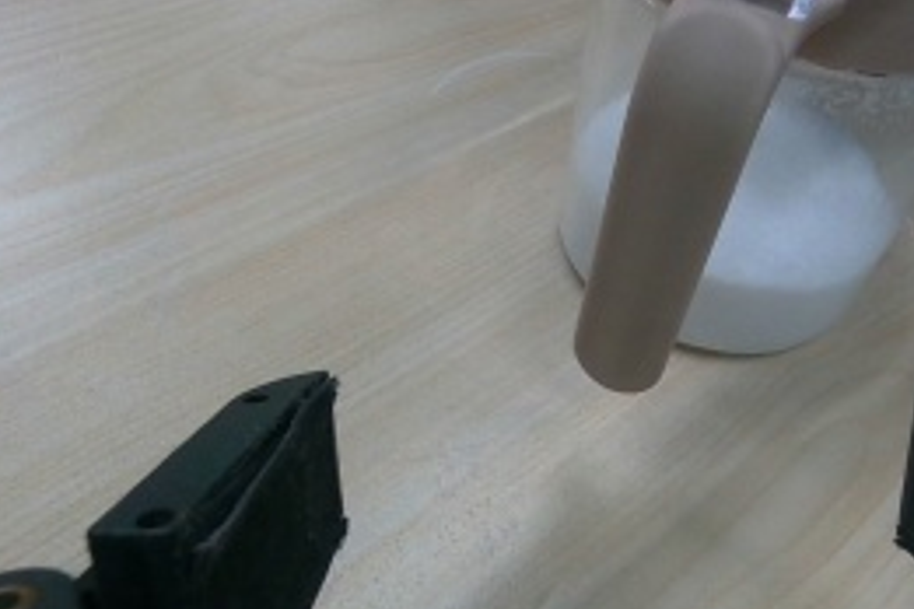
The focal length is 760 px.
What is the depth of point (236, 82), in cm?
22.5
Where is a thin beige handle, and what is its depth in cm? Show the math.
Pixel: (719, 50)
Edge pixels: (622, 144), (729, 195)
Size in the image = sqrt((729 - 622)^2 + (195 - 144)^2) = 119 px
Physical size: about 1.7 cm
Distance from the camera = focal length * physical size / size in the image = 760 * 1.7 / 119 = 10.9 cm
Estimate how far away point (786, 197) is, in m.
0.144
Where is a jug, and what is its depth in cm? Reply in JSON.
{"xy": [828, 36], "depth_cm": 11.4}
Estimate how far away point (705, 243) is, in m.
0.116
